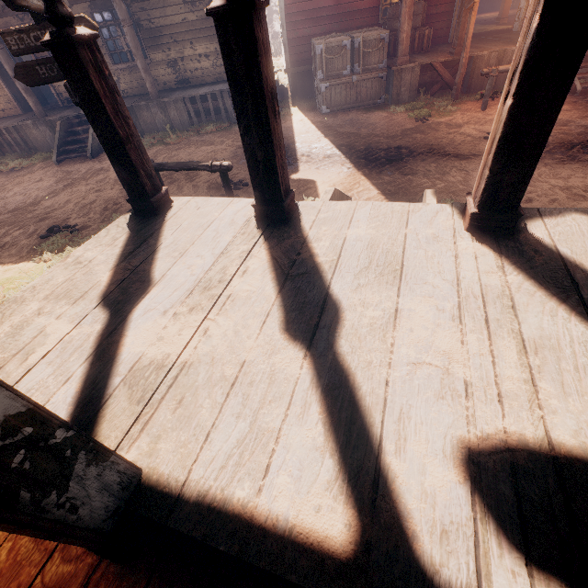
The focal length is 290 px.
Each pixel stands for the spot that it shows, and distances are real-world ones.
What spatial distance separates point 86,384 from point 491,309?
2.66 meters

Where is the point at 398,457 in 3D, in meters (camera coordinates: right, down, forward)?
(0.48, 0.75, 1.36)

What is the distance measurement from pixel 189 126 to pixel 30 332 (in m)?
10.2

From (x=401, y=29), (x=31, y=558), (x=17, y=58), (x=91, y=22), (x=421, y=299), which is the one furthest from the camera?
(x=17, y=58)

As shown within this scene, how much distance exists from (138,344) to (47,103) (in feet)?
53.6

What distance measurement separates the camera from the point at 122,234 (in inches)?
130

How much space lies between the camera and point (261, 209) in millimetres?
3012

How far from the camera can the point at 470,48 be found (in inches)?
358

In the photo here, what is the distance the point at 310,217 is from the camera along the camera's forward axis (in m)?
3.05

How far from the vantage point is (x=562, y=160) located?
5301 mm

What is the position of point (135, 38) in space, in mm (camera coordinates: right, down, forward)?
(-4704, -7595, 8727)

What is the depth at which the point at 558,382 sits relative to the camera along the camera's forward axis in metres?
1.52

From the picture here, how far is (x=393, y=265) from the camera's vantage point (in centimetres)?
233

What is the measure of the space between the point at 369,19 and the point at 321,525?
13791mm

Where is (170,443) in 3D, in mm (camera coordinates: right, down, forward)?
(-652, 788, 1552)

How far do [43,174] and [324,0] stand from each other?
34.4 feet

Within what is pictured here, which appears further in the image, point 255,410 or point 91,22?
point 91,22

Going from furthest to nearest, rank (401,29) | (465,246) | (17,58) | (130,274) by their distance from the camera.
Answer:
(17,58)
(401,29)
(130,274)
(465,246)

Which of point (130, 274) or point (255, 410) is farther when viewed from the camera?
point (130, 274)

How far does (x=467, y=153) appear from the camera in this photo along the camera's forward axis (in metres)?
6.02

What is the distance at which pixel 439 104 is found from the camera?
8484 mm

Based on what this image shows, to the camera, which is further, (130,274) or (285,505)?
(130,274)

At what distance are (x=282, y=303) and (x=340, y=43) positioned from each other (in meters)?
9.65
